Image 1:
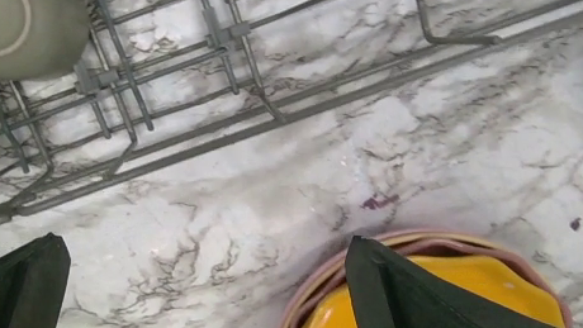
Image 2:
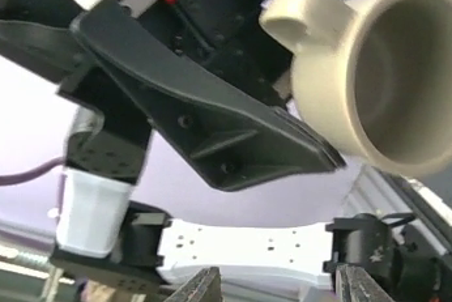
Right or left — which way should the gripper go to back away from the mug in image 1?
Right.
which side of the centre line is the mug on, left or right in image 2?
Right.
